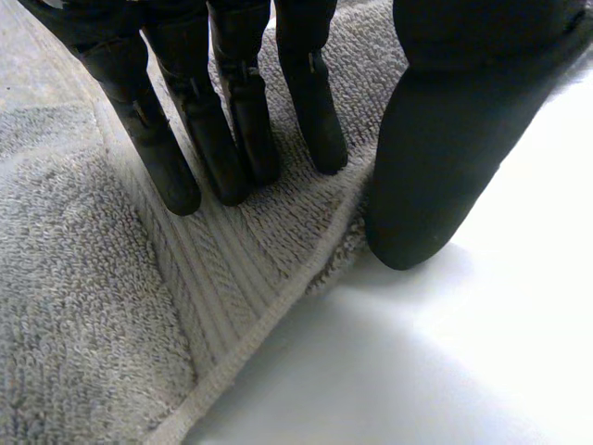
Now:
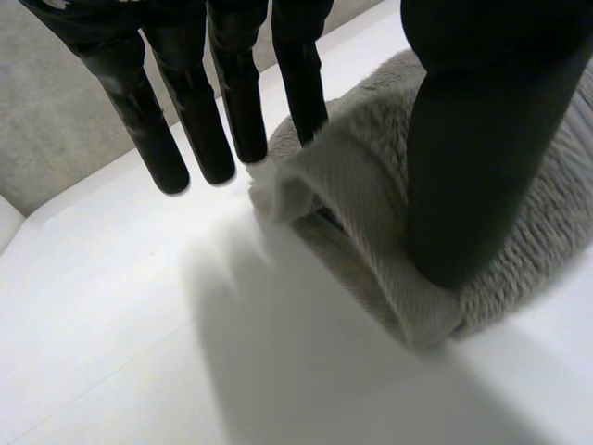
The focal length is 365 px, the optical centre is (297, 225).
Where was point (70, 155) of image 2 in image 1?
out of view
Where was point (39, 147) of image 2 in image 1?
out of view
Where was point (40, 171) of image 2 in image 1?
out of view
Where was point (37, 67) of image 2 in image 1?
out of view
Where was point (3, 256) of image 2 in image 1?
out of view
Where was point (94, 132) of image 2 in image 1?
out of view
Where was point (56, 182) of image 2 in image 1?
out of view
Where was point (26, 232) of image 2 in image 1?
out of view
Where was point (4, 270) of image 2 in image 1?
out of view
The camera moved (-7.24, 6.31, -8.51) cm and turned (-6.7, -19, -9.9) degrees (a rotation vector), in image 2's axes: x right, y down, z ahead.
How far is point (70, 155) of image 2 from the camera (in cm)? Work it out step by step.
In image 1: out of view, so can't triangulate
Depth ≈ 60.9 cm
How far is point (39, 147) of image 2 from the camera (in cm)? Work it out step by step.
In image 1: out of view, so can't triangulate
Depth ≈ 58.8 cm
